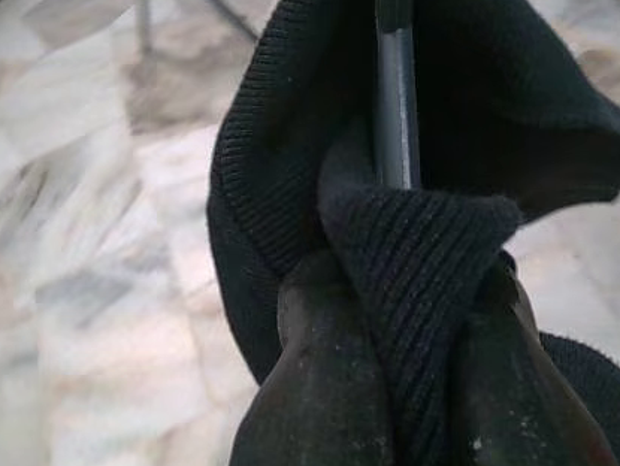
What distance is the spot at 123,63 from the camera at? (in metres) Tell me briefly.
1.291 m.
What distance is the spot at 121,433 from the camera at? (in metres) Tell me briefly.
0.883 m.
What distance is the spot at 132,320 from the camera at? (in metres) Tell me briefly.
0.973 m.
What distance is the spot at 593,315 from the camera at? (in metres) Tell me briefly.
0.766 m.
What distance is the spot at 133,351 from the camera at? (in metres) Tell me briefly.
0.944 m.
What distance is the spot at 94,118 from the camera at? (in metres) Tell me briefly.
1.232 m.
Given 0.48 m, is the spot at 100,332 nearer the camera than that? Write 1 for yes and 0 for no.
0
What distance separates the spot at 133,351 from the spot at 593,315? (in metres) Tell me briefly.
Approximately 0.671 m.
